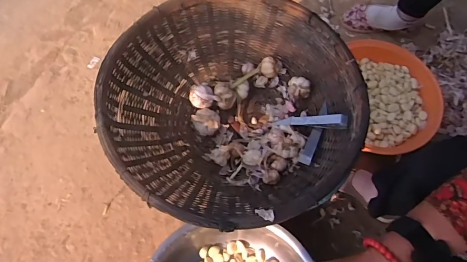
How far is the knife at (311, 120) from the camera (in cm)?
61.1
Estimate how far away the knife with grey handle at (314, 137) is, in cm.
60.3
